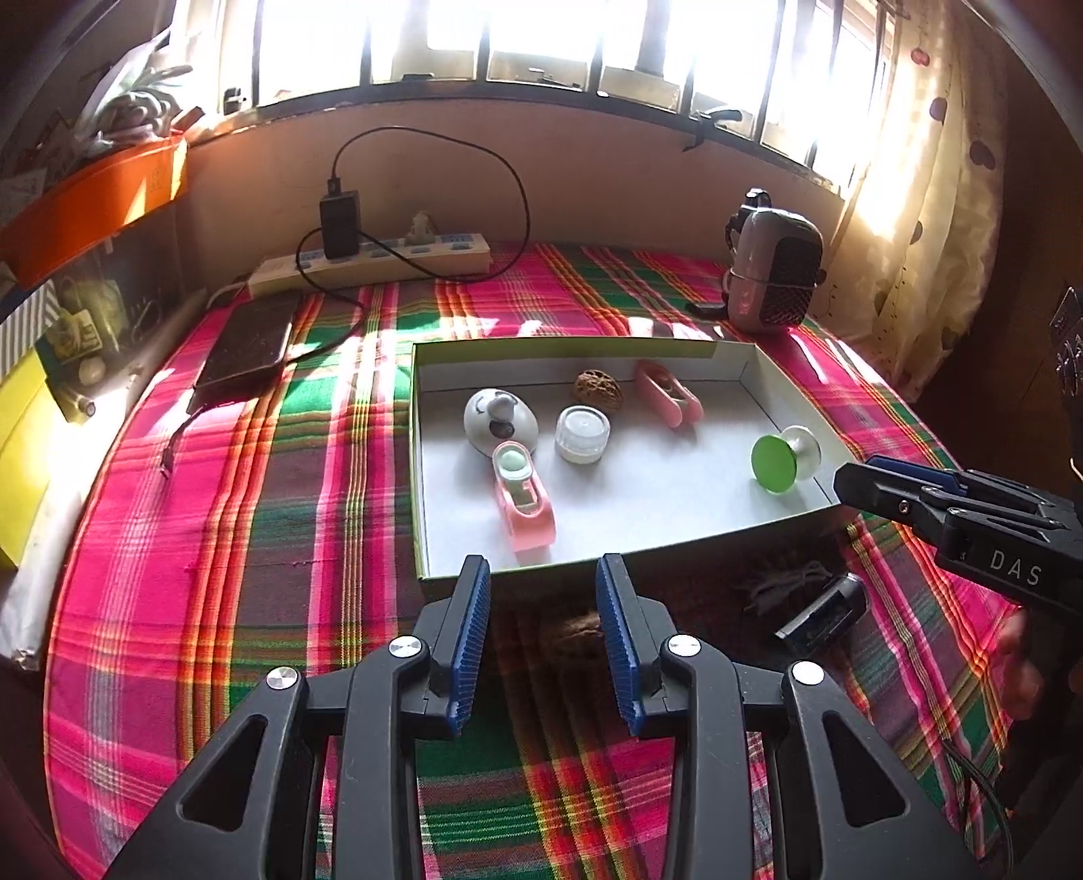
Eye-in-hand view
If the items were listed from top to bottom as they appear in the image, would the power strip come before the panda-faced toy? yes
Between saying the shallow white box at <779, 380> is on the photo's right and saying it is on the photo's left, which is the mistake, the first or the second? the second
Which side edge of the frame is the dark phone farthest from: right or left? right
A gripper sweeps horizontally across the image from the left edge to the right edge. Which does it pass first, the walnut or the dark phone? the dark phone
